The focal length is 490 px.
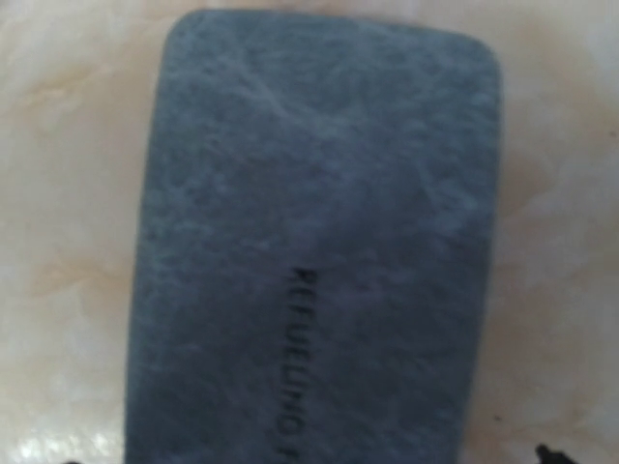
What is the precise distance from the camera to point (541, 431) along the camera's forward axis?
118 mm

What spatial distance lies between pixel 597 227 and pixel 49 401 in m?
0.157

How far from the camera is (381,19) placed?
120 mm

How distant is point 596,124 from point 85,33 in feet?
0.462

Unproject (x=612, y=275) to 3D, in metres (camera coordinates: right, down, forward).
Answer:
(0.080, 0.011, 0.116)

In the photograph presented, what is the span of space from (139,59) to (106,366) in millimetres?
84

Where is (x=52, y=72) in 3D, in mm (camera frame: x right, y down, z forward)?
(-71, -45, 127)

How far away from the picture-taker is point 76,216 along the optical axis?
0.415 feet

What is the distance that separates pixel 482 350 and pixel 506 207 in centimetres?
3.7

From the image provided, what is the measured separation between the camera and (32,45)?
0.418 feet

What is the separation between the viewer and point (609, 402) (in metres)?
0.116

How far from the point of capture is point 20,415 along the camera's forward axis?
12.8 cm

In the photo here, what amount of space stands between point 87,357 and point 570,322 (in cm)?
12.9

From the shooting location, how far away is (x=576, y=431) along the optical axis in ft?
0.383

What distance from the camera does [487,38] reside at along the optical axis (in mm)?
118

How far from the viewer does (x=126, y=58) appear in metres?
0.125

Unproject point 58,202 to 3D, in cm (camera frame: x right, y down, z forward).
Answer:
(-6.8, -0.8, 12.7)

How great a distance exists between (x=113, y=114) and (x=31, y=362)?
7.4 cm
